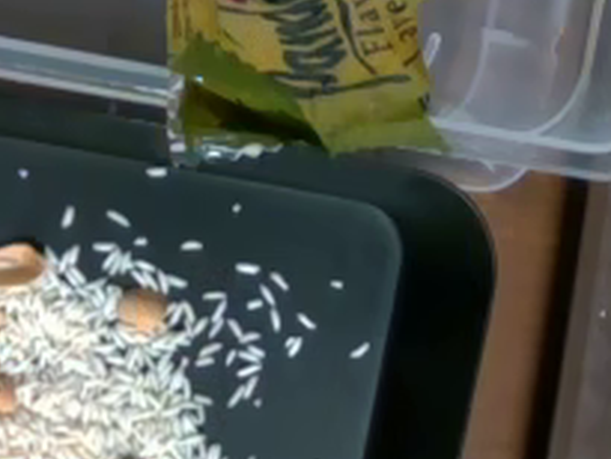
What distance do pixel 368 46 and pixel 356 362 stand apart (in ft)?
0.450

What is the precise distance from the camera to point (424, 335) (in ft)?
0.900

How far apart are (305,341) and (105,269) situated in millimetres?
60

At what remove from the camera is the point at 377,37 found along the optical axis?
16.5cm

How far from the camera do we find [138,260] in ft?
0.864

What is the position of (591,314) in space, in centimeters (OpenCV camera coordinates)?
(8.6, 2.6, 30.0)

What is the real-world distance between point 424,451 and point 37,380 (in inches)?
4.21

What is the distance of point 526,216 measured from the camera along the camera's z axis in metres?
0.293

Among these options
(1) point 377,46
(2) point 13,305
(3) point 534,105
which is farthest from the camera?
(3) point 534,105

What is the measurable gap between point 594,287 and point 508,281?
2.8 cm

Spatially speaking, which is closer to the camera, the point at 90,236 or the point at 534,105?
the point at 90,236

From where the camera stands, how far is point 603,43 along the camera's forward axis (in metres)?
0.212

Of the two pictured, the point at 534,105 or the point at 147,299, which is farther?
the point at 534,105

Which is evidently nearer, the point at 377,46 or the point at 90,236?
the point at 377,46

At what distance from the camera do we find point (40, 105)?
247 mm

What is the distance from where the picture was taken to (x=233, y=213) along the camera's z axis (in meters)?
0.270

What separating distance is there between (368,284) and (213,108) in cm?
14.1

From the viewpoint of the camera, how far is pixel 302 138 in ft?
0.485

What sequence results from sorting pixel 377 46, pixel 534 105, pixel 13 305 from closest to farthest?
pixel 377 46
pixel 13 305
pixel 534 105

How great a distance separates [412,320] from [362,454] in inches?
1.67

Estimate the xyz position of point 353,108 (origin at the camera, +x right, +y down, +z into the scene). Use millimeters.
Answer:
(7, -19, 155)

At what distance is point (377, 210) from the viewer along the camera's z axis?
0.280m

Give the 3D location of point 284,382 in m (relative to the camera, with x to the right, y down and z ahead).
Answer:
(-0.006, 0.044, 0.277)
